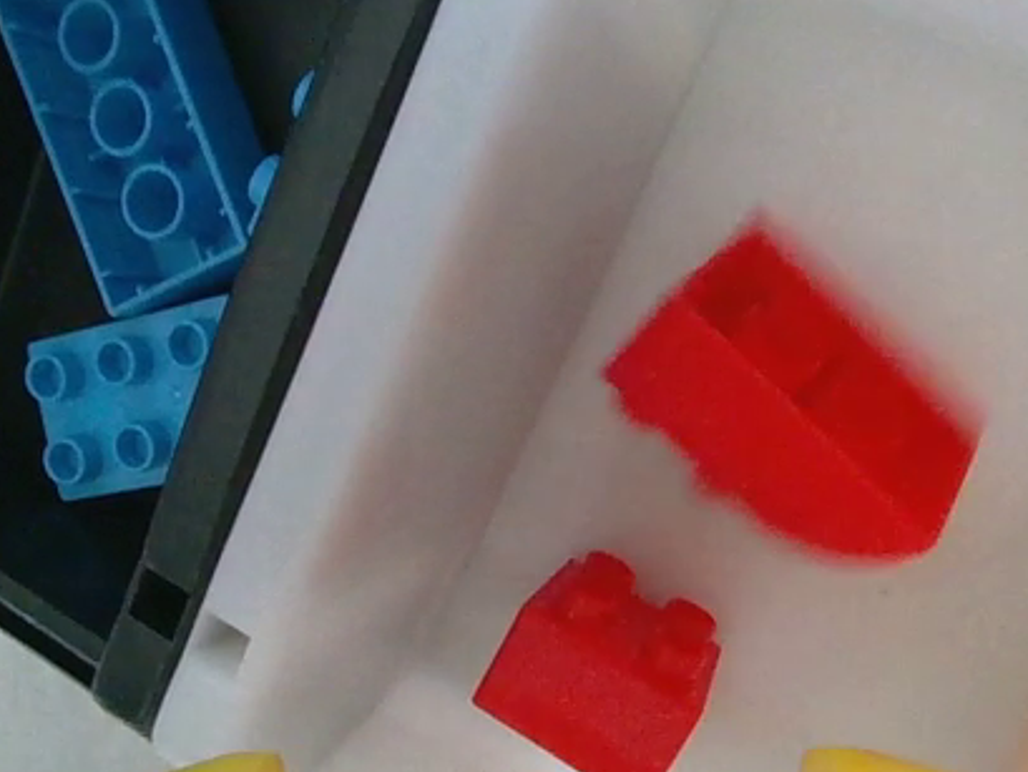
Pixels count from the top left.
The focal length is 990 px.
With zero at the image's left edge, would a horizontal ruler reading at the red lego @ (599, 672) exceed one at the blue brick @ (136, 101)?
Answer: yes
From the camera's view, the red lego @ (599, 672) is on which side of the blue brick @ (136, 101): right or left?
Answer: right
